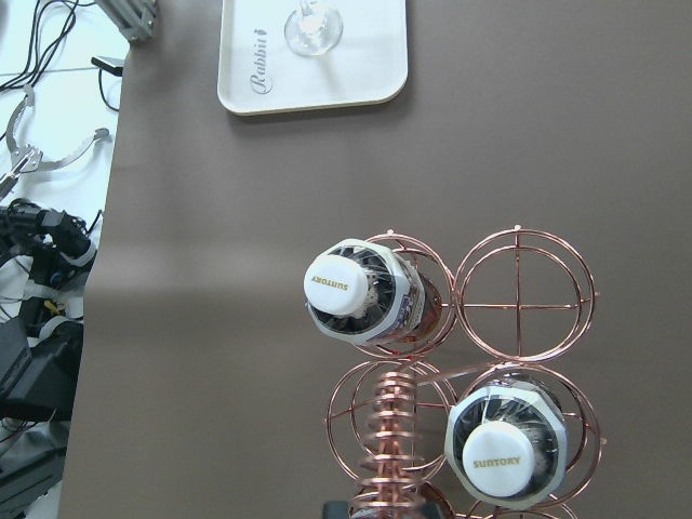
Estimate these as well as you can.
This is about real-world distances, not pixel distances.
From pixel (484, 116) to pixel (70, 467) it is 57 cm.
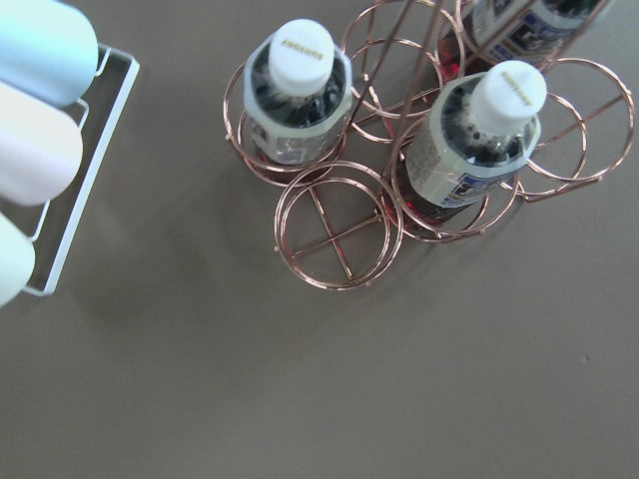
From pixel (135, 81) to pixel (450, 443) it is 44 cm.
